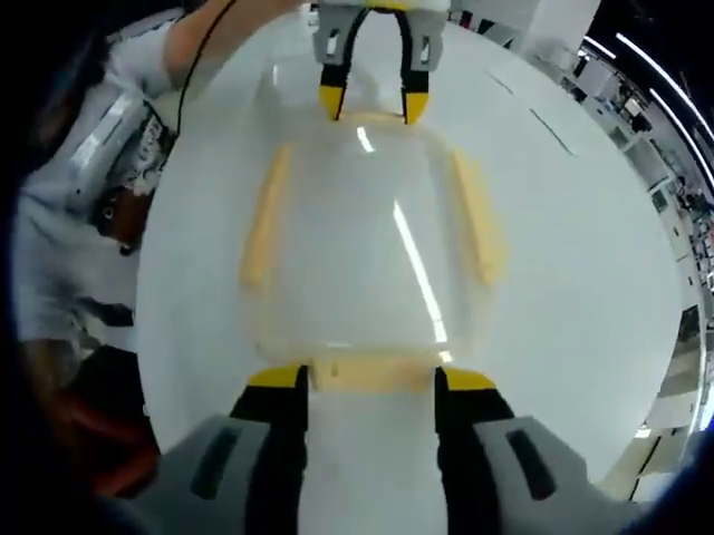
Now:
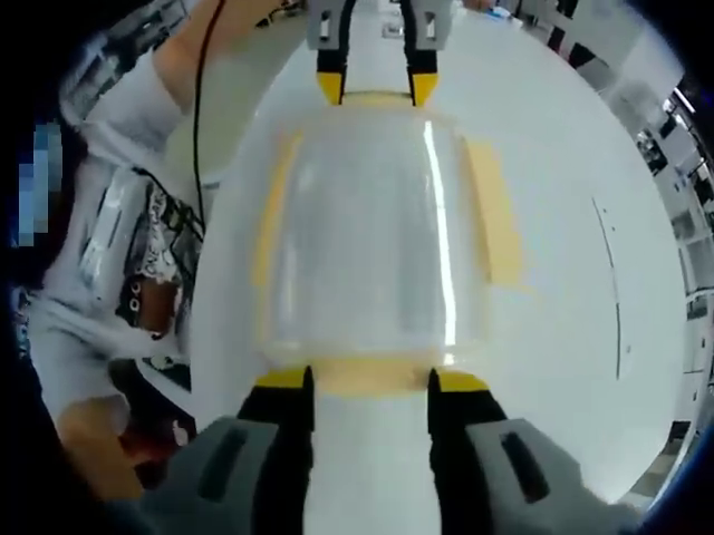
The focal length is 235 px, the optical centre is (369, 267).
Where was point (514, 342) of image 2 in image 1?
[438, 102]
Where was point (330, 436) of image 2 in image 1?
[300, 157]
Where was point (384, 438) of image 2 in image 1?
[354, 147]
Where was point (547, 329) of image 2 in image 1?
[464, 102]
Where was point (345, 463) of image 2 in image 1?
[319, 177]
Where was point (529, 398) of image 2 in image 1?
[478, 130]
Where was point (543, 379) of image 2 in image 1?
[483, 123]
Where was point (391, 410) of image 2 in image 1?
[353, 128]
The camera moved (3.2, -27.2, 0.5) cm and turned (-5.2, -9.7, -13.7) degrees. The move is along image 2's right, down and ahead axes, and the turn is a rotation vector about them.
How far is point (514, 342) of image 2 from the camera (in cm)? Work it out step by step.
In image 1: (438, 102)
Lens distortion: too large to triangulate
Depth by eye ≈ 18.9 cm
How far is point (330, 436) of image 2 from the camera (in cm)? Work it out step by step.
In image 1: (300, 157)
Lens distortion: too large to triangulate
Depth by eye ≈ 17.0 cm
